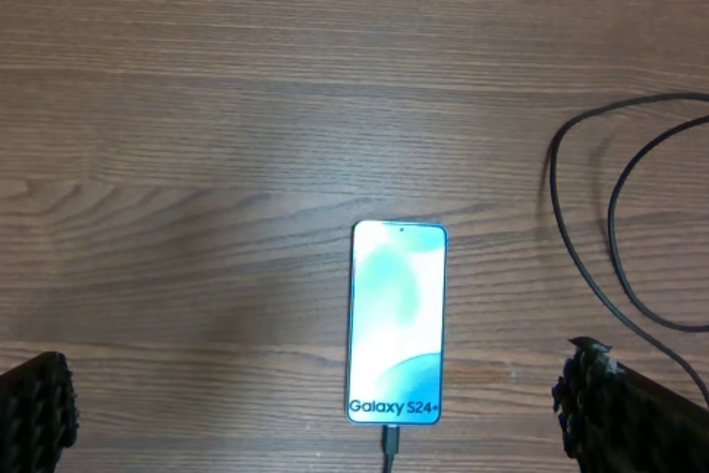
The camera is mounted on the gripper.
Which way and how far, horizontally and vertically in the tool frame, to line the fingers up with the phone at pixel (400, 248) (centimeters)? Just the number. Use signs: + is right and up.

(7.7, -11.9)

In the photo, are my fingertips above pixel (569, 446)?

yes

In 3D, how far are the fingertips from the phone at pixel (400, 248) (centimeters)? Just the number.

29.0

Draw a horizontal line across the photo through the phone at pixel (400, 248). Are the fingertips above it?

no

